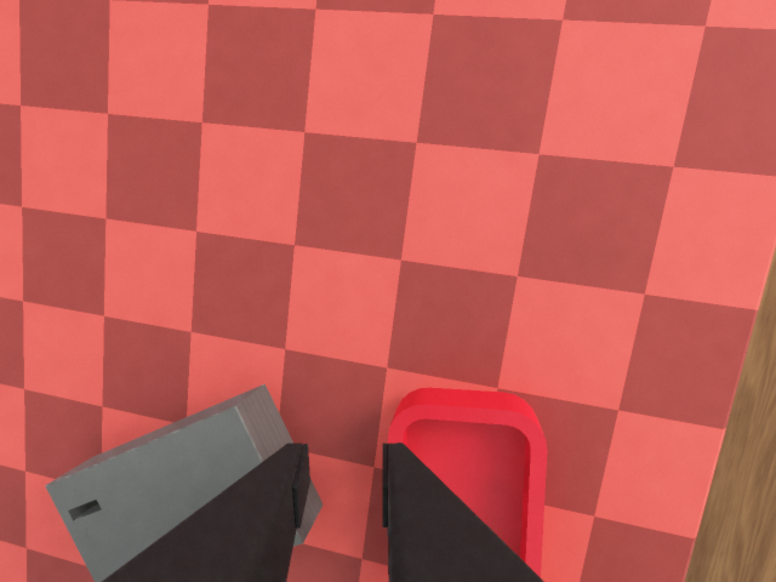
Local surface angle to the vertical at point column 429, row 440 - 90°
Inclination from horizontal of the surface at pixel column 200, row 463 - 0°
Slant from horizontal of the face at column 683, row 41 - 0°
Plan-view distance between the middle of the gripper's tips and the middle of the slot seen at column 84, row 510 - 5 inches
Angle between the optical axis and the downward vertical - 13°
